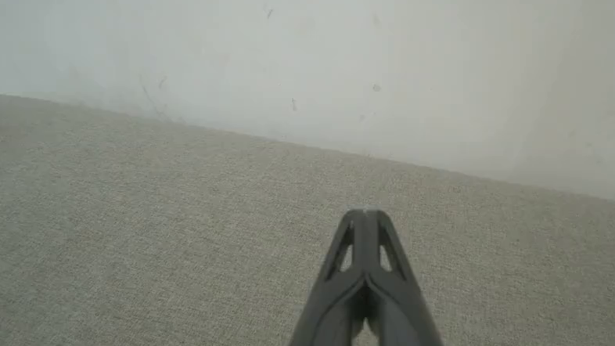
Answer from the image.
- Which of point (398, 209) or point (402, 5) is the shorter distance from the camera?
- point (398, 209)
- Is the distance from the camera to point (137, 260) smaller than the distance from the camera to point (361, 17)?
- yes
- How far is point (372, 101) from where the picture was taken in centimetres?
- 53.5 cm
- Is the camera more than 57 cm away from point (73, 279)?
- no
